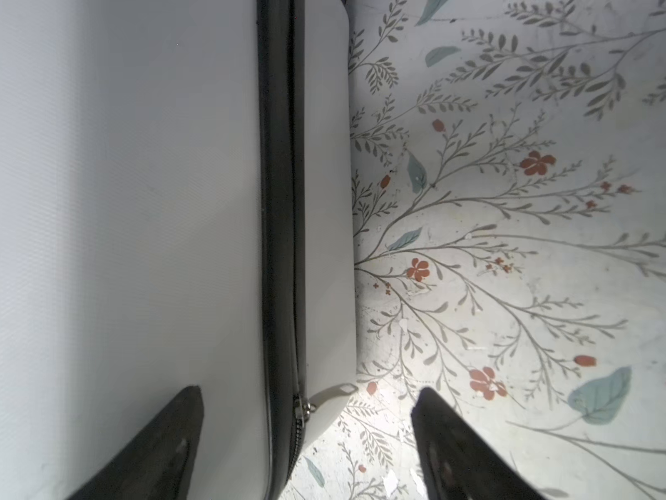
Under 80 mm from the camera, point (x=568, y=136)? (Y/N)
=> N
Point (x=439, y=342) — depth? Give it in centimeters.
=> Estimated at 20 cm.
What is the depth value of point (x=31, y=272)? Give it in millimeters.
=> It's roughly 65 mm from the lens.
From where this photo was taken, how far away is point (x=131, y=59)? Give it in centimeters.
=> Its depth is about 8 cm.
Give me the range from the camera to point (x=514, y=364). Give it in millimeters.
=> Around 177 mm.
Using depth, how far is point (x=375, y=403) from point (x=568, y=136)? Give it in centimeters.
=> ~20 cm
